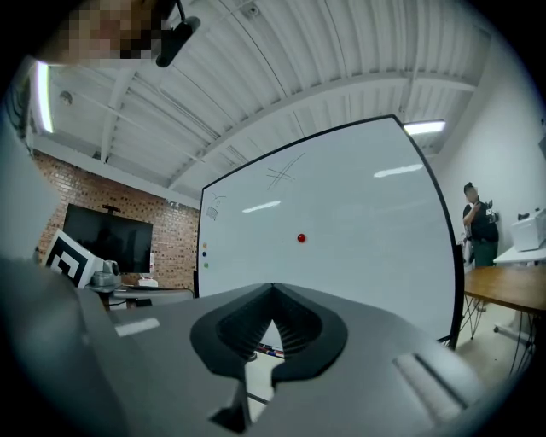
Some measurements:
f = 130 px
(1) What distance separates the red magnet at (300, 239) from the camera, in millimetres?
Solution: 456 mm
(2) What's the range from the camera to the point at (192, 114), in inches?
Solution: 50.0 in
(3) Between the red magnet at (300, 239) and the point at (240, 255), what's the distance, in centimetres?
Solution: 28.8 cm
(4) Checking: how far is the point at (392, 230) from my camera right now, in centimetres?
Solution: 32.0 cm
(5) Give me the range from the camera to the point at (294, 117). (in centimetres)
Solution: 160.9 cm
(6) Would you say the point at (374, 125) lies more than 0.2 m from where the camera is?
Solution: yes
